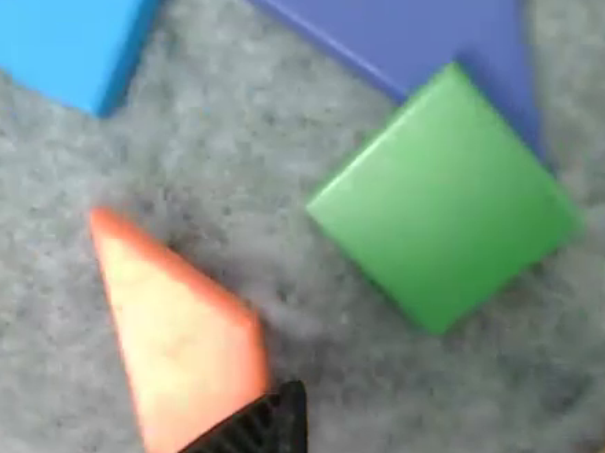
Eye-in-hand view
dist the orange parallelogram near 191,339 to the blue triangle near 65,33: 5.8 centimeters.
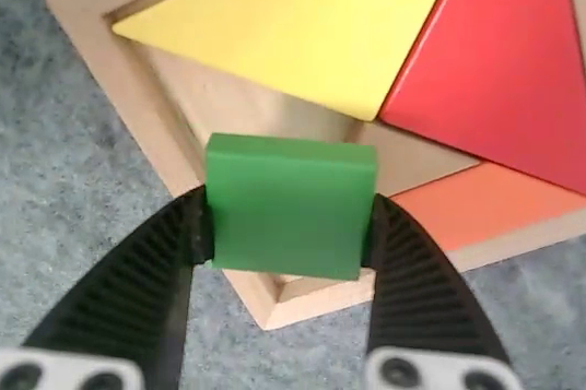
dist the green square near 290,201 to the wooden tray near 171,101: 4.6 centimeters.
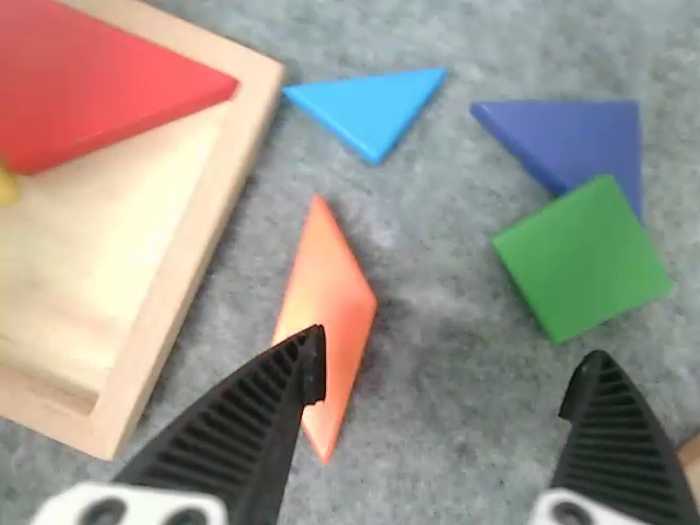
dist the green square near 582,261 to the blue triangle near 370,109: 7.4 centimeters.
